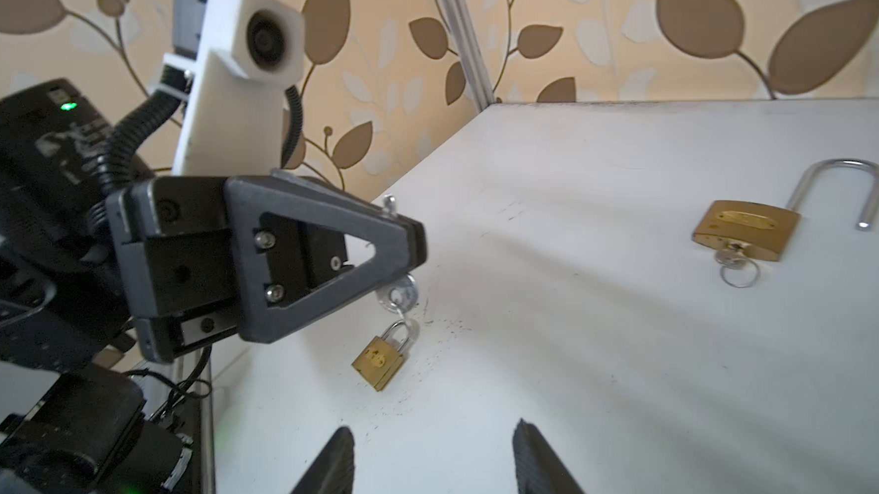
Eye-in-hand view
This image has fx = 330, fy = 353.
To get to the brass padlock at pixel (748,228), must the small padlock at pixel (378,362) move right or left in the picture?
right
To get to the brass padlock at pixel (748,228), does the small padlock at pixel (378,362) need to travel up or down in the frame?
up
